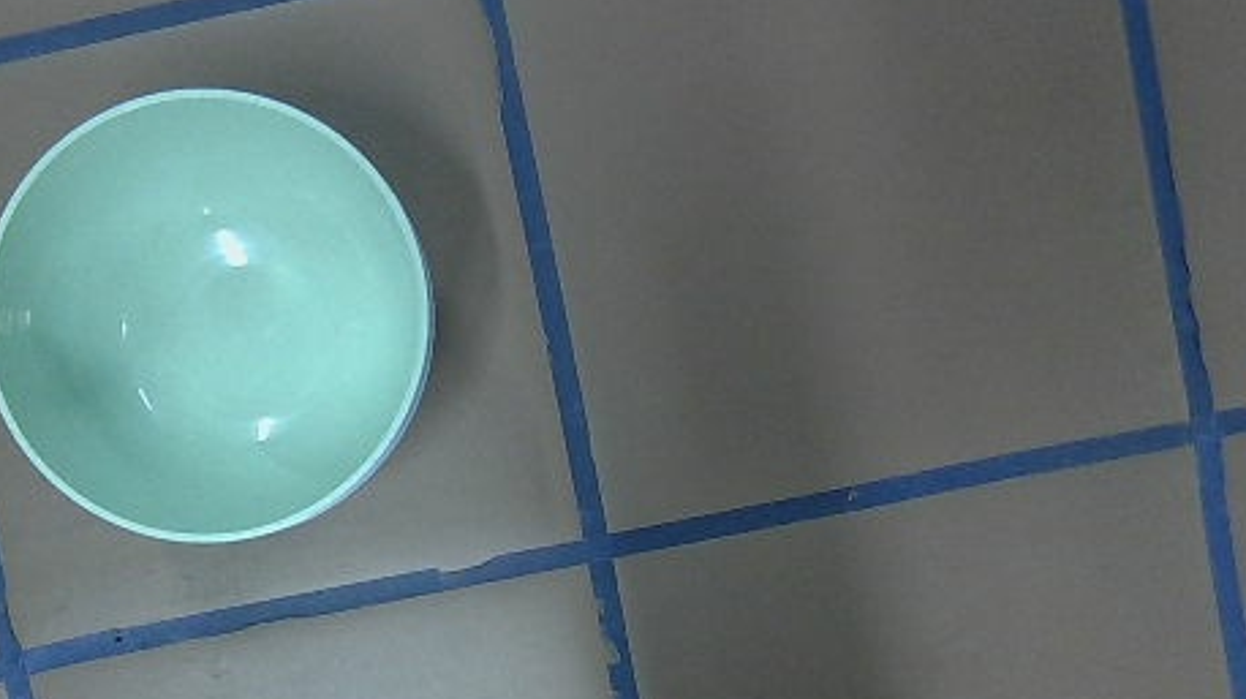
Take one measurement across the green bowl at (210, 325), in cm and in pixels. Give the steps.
Real size ≈ 15.1 cm
Opposite edges: (206, 91), (206, 539)
Apparent size = 539 − 91 = 448 px
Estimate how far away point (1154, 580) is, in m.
0.493
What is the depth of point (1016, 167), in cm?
48.6
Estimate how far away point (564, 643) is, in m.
0.502
